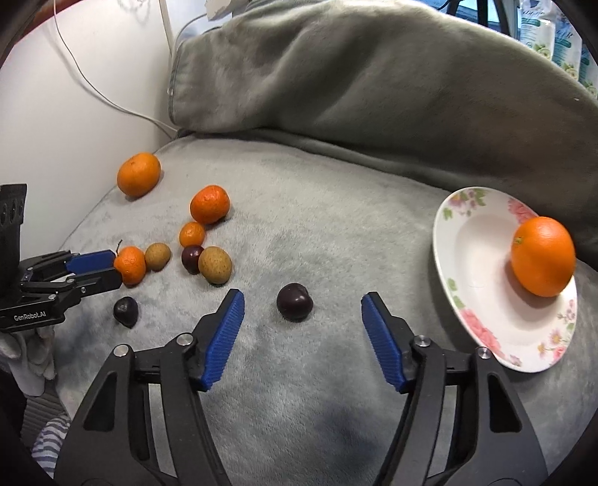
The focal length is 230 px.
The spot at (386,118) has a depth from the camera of 21cm.
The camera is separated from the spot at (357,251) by 18cm.
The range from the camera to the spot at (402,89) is 17cm.
